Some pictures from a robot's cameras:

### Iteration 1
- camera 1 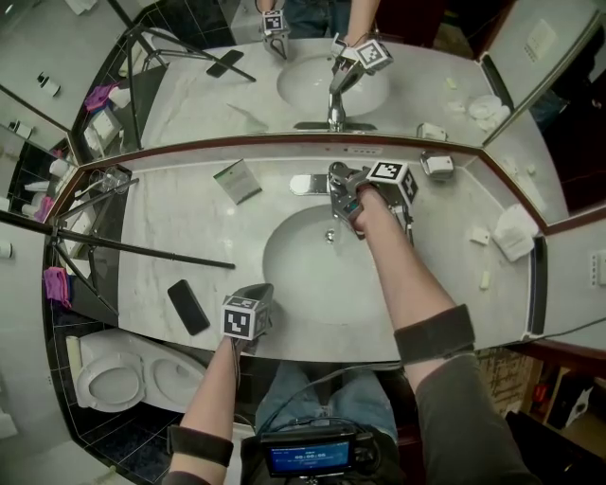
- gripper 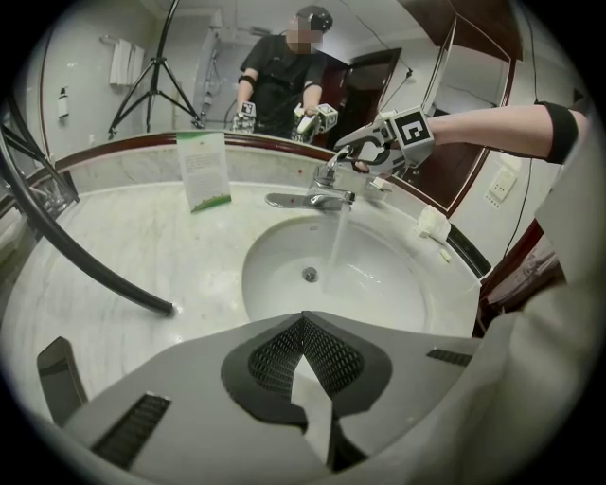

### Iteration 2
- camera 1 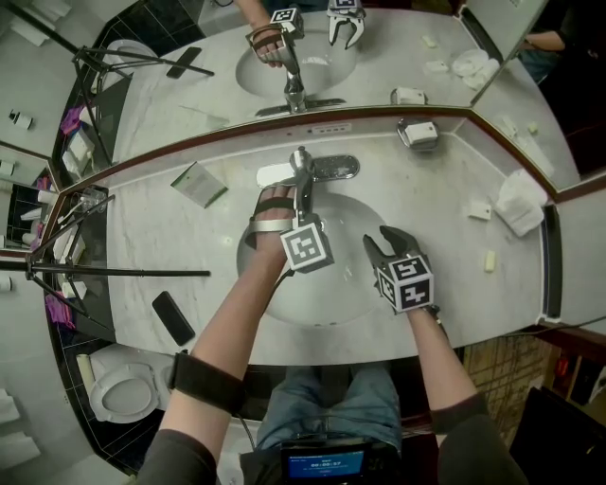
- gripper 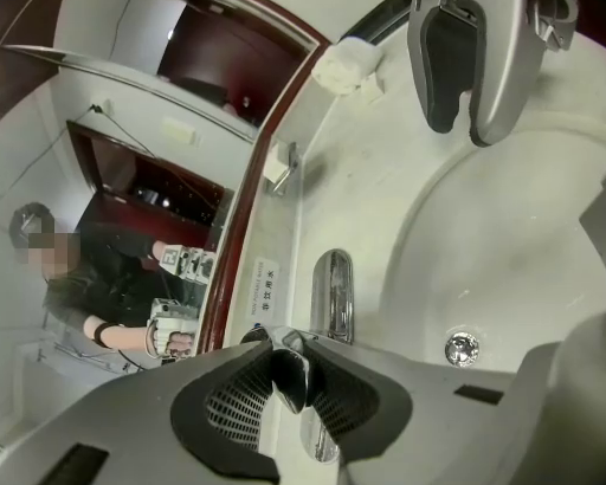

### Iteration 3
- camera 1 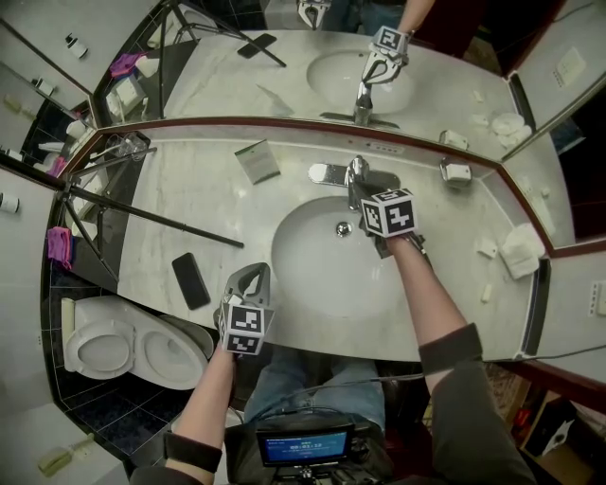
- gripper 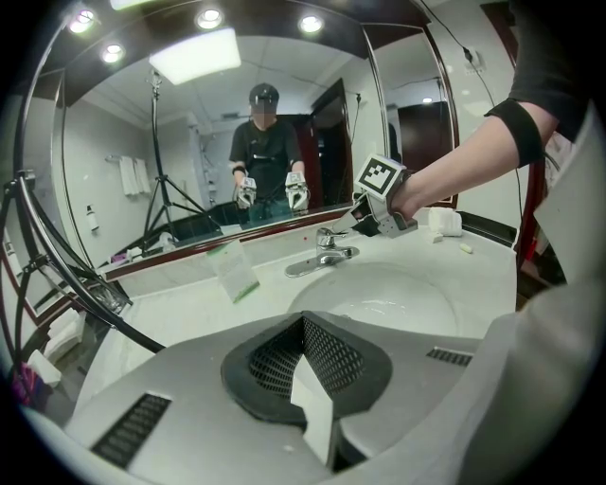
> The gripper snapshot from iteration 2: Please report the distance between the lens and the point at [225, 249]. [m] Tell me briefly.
Around 0.244 metres.
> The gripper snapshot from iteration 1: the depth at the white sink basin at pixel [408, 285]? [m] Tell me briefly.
That's 0.320 metres.
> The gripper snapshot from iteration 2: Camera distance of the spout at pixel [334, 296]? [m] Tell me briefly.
Looks like 0.222 metres.
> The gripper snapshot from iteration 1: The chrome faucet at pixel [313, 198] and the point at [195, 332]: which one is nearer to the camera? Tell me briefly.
The point at [195, 332] is nearer the lens.
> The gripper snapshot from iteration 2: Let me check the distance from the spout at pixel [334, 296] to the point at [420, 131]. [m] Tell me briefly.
~0.254 metres
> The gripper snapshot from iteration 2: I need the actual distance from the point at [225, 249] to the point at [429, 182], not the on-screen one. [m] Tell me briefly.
Straight line: 0.276 metres.
